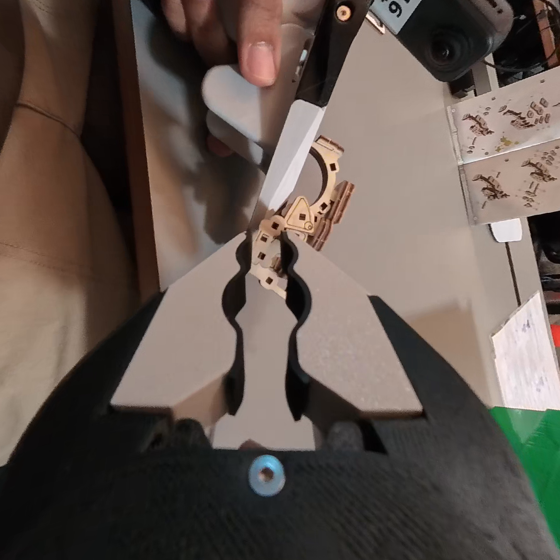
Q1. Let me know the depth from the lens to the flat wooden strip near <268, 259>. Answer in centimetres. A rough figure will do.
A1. 15 centimetres.

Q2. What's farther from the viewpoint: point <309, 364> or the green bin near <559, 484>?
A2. The green bin near <559, 484>.

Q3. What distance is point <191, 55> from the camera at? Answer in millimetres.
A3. 181 millimetres.

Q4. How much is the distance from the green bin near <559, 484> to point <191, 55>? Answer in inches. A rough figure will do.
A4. 16 inches.

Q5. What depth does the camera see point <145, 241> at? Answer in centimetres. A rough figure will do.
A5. 16 centimetres.

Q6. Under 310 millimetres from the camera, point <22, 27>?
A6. Yes.

